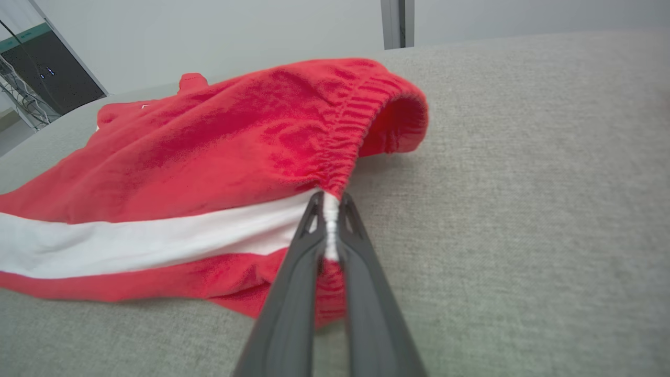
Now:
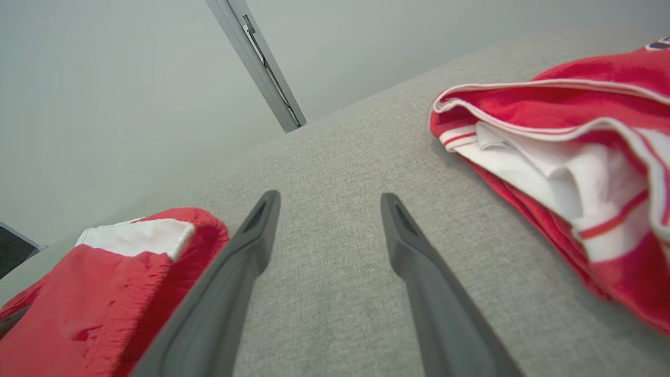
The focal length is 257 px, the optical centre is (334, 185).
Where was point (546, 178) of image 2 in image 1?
out of view
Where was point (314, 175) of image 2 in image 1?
[491, 94]
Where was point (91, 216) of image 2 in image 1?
[160, 79]
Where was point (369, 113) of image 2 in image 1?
[559, 49]
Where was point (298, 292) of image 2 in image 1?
[496, 217]
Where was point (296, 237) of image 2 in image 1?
[478, 154]
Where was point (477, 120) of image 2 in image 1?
out of view
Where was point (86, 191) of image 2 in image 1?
[163, 51]
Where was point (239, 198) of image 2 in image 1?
hidden
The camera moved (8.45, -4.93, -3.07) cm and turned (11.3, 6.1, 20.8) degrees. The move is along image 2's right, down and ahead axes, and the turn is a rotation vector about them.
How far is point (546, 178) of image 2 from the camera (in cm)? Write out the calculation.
Same point in image 1: out of view, so can't triangulate
Estimated depth ≈ 11.9 cm
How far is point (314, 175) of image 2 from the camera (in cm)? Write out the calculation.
Same point in image 1: (491, 94)
Lens distortion: small
With the camera's turn undone = (491, 94) rotated by (-11.3, -6.1, -20.8) degrees = (419, 111)
Parallax in x = 419 − 314 = 105 px
Pixels from centre = 419 − 334 = 85 px
Depth = (focal length × move right − pixels from centre × move ahead) ÷ parallax = (257 × 8.45 − 85 × (-3.07)) ÷ 105 = (2171.65 − (-260.95)) ÷ 105 = 2432.6 ÷ 105 = 23.2 cm
